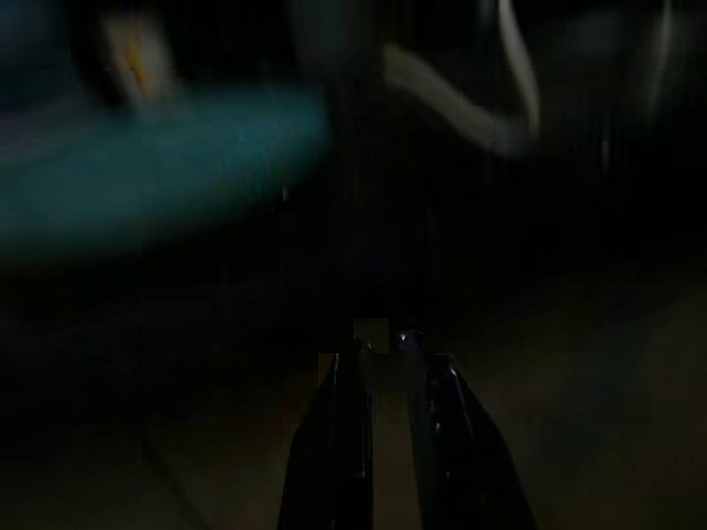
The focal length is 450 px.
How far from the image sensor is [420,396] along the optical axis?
3.45 inches

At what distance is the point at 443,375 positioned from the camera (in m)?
0.088

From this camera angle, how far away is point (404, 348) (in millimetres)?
99

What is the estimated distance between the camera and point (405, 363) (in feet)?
0.327

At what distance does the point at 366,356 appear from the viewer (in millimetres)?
100

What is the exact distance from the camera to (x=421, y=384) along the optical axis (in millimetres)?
89

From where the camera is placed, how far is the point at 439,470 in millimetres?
72
